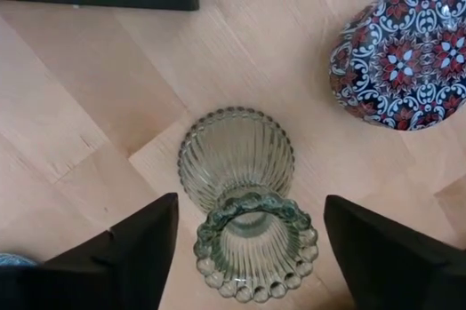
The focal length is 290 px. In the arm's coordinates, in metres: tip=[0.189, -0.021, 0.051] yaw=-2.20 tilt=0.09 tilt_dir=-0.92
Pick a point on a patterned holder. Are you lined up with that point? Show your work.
Patterned holder: pixel (410, 57)
Going straight down, the gripper lands at: (255, 208)
Gap right in the picture ≈ 0.067 m
Gap up in the picture ≈ 0.057 m
Picture right, in the arm's axes = (cos(yaw), sin(yaw)) = (cos(-2.20), sin(-2.20)) = (-0.589, -0.808)
Picture up, in the arm's axes = (-sin(yaw), cos(yaw)) = (0.808, -0.589)
Move = gap right × picture right + gap up × picture up = 0.067 × (-0.589, -0.808) + 0.057 × (0.808, -0.589) = (0.007, -0.088) m
New position = tip + move = (0.189, -0.021) + (0.007, -0.088) = (0.196, -0.109) m
Distance to move = √(0.007² + (-0.088)²) = 0.088 m
Lined up (within 0.02 m)? 0.088 ≥ 0.02, so no
